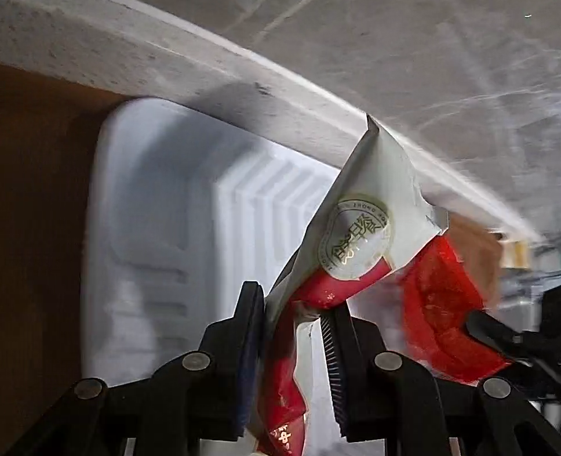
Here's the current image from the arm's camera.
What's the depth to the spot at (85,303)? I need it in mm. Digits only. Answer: 122
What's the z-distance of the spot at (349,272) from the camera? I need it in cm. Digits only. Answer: 9.1
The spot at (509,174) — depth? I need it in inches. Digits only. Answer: 12.1
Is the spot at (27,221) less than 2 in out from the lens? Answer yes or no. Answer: no
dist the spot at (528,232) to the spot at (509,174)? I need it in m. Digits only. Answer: 0.634
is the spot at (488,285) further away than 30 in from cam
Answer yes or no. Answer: no
